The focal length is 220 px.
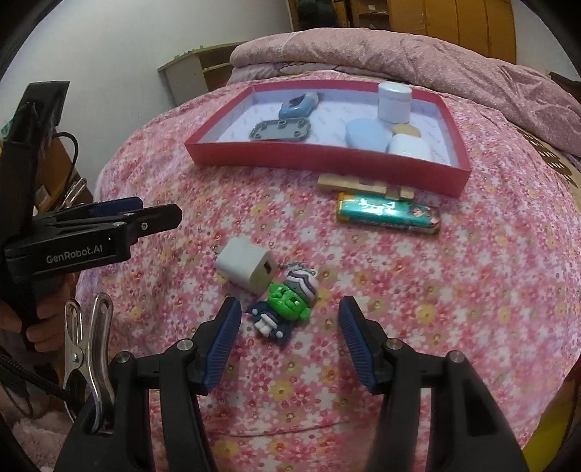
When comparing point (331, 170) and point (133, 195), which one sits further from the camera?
point (133, 195)

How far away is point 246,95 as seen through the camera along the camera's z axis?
0.933 ft

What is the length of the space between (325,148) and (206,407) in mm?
201

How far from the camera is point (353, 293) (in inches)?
5.20

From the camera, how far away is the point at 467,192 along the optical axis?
0.492 ft

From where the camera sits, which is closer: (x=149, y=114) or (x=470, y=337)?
(x=470, y=337)

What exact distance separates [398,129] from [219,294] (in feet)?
0.737

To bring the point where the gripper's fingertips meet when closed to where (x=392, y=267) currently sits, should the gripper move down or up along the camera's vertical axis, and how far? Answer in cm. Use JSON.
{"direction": "up", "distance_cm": 2.1}

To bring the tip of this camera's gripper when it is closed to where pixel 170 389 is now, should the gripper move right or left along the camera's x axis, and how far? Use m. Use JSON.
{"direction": "left", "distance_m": 0.040}

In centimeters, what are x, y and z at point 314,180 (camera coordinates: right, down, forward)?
(2.0, -5.4, 18.6)

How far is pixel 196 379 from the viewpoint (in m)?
0.063

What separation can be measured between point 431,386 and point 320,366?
6.6 centimetres

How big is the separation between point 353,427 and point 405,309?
3.03 inches

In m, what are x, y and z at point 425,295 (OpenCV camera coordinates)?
(0.085, 0.032, 0.120)

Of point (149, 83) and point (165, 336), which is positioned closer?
point (165, 336)

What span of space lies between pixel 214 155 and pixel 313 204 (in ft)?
0.404

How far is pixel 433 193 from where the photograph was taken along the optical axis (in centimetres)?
15.7

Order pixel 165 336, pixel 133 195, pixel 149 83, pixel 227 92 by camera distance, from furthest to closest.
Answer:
pixel 149 83, pixel 227 92, pixel 133 195, pixel 165 336

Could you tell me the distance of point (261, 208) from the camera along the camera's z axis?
18.1cm

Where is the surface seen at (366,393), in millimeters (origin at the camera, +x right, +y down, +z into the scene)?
(42, 82, 99)

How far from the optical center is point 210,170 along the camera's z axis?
227 mm

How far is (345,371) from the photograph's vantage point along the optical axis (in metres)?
0.108

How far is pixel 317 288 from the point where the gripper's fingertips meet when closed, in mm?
18

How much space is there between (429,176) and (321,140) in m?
0.117

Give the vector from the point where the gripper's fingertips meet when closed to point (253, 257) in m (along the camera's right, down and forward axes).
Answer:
(-0.023, -0.029, 0.001)

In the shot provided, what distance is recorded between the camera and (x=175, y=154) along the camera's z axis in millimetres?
276

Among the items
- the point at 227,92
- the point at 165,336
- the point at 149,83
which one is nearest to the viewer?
the point at 165,336
